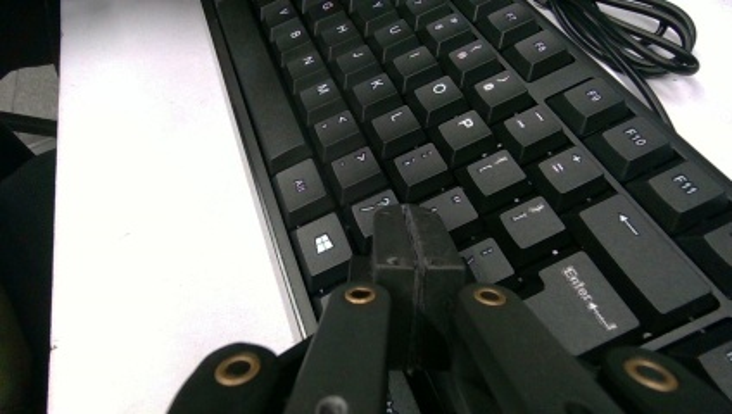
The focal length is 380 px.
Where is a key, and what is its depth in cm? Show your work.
Position in the image: (449, 130)
Edges: (441, 150), (487, 127)
Size in pixels = √((487 − 441)² + (150 − 127)²) = 51 px
True size ≈ 1.7 cm
Distance = focal length × true size ÷ size in pixels = 380 × 1.7 ÷ 51 = 12.7 cm
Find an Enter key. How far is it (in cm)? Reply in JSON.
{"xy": [596, 292], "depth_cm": 9.5}
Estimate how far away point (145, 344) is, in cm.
13.0
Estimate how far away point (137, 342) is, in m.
0.131
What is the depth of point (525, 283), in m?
0.101
